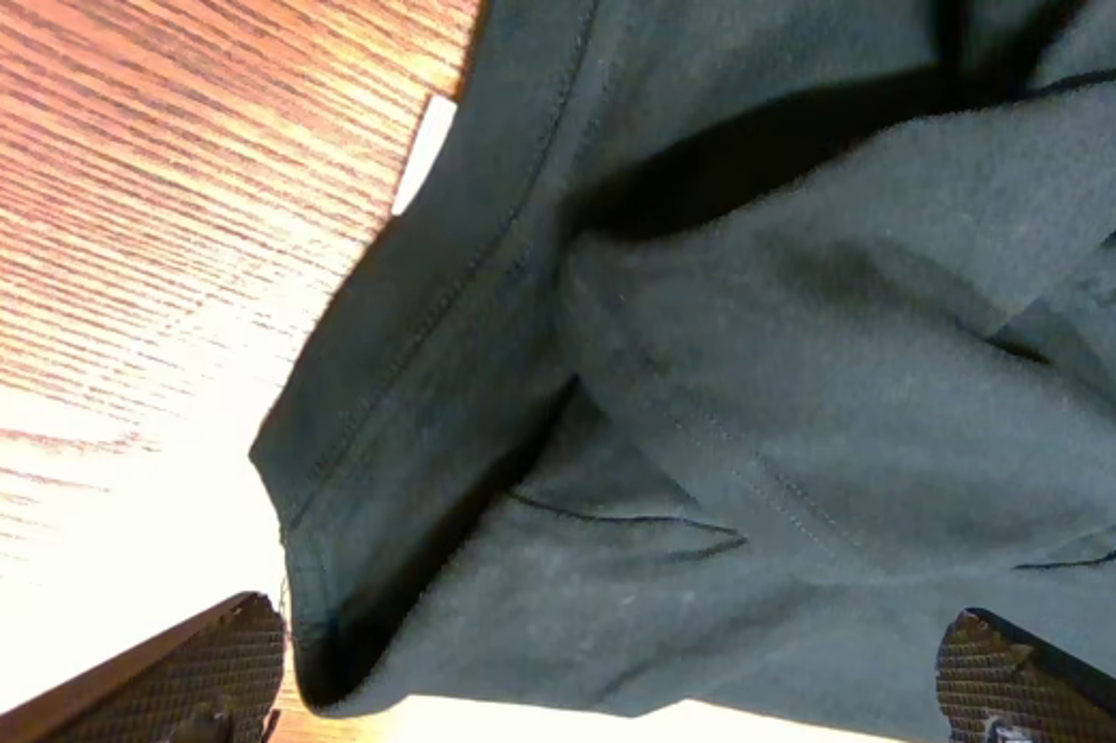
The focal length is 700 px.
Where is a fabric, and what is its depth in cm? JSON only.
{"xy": [795, 367], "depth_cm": 15.7}
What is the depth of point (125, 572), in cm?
18.6
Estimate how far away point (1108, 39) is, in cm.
13.9
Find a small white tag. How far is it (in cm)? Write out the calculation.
Location: (438, 114)
Edge pixels: (404, 210), (445, 97)
Size in the image = √((445 − 404)² + (210 − 97)²) = 120 px
True size ≈ 2.4 cm
Distance from the camera = focal length × true size ÷ size in the image = 700 × 2.4 ÷ 120 = 14.0 cm
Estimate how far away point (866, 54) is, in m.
0.141
